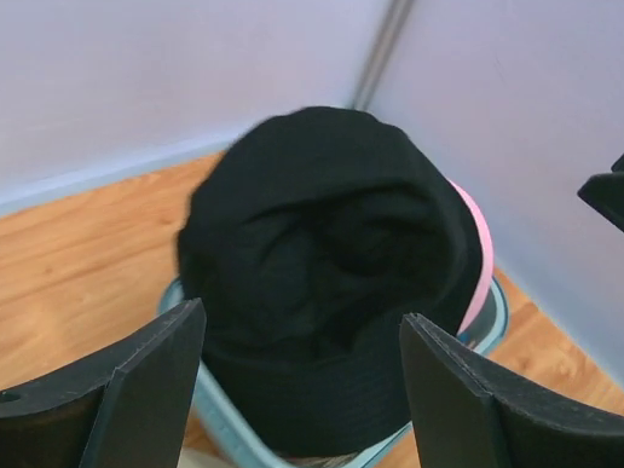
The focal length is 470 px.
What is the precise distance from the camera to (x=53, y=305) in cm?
50.0

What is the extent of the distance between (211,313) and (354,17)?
0.591 meters

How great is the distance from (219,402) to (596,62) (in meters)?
0.590

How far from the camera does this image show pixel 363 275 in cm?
32.3

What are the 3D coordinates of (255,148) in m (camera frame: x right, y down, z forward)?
(-0.035, -0.052, 0.291)

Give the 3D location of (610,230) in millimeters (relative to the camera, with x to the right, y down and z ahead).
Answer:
(402, -5, 638)

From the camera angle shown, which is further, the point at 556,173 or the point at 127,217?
the point at 556,173

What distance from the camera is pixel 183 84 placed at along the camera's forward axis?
2.051 ft

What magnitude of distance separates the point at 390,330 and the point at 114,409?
0.849ft

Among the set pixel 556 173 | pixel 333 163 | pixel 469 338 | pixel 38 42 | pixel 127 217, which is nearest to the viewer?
pixel 333 163

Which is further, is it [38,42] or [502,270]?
[502,270]

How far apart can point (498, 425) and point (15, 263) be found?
57.4 centimetres

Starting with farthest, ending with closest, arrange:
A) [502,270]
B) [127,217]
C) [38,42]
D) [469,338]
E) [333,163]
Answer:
[502,270]
[127,217]
[38,42]
[469,338]
[333,163]

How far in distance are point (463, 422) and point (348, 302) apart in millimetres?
241

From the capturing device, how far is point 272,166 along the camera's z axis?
276mm

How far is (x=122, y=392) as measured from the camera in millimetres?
83

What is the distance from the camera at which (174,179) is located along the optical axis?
0.663m

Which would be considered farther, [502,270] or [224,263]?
[502,270]

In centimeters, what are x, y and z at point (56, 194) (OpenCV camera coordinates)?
(-32.5, -5.1, 59.3)

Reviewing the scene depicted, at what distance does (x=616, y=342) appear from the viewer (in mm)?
678

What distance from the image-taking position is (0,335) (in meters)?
0.464

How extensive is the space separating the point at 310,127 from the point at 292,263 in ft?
0.272

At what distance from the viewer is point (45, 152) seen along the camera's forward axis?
56.5 centimetres
